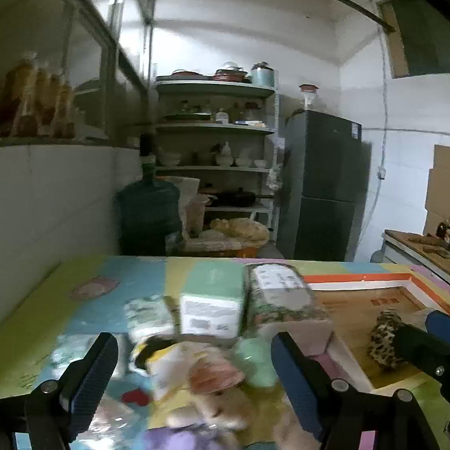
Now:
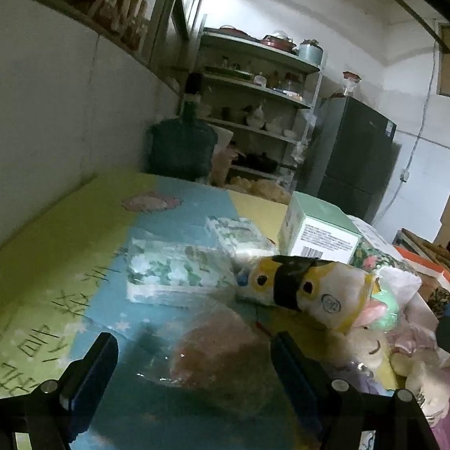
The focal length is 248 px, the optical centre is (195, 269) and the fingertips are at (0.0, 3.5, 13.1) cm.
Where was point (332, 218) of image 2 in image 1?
[214, 288]
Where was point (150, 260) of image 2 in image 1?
[62, 352]
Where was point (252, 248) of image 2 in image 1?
[147, 328]
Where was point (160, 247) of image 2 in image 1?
[71, 341]
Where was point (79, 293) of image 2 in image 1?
[32, 374]
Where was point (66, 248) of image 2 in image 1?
[27, 341]
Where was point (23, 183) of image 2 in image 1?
out of view
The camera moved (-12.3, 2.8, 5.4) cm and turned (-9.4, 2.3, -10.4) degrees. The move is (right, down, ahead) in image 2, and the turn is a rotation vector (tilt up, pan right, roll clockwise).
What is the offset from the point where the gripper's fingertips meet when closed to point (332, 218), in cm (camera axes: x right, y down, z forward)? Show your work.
Match in image 1: (214, 288)
Lens distortion: too large to triangulate
Estimated depth: about 21.0 cm
Right of the camera: about 13.2 cm
Down from the camera: about -4.9 cm
Offset = (right, down, depth) - fingertips = (13.2, -4.9, 21.0) - (0.0, 3.5, 13.1) = (13.2, -8.4, 7.9) cm
Between the fingers? no
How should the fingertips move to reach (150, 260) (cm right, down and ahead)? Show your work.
Match in image 1: (62, 352)
Lens distortion: too large to triangulate
Estimated depth: about 16.4 cm
Right of the camera = (x - centre x) * depth / focal length = (150 - 195) * 16.4 / 248 = -3.0 cm
Down from the camera = (y - centre y) * depth / focal length = (260 - 269) * 16.4 / 248 = -0.6 cm
Offset = (right, down, depth) - fingertips = (-3.0, -0.6, 16.4) - (0.0, 3.5, 13.1) = (-3.0, -4.1, 3.3) cm
Between the fingers? no
